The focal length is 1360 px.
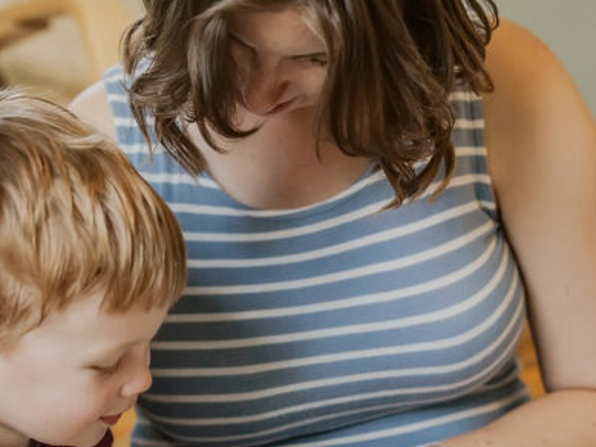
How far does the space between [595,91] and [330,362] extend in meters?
1.51

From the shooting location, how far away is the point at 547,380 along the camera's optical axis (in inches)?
39.2

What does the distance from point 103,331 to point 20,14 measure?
1.18 m

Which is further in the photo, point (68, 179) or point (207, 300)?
point (207, 300)

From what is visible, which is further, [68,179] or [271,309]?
[271,309]

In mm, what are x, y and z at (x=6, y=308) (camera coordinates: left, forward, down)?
(160, 738, 47)

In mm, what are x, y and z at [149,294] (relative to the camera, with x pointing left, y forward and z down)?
(84, 761, 40)

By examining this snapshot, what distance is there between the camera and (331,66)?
28.6 inches

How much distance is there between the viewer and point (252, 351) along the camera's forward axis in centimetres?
91

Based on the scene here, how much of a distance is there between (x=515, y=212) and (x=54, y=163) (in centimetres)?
36

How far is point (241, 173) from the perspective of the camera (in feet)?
2.96

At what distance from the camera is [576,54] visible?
2.28 m

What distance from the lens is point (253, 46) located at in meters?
0.74

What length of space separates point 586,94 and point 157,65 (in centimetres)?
160

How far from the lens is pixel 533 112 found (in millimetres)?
952

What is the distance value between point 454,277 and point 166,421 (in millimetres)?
223

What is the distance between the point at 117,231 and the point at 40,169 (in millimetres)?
55

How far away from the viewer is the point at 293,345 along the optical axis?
905 mm

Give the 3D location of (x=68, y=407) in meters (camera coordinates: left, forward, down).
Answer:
(0.13, 0.76, 0.10)

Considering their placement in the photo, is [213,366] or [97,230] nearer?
[97,230]

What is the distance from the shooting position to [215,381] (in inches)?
35.9
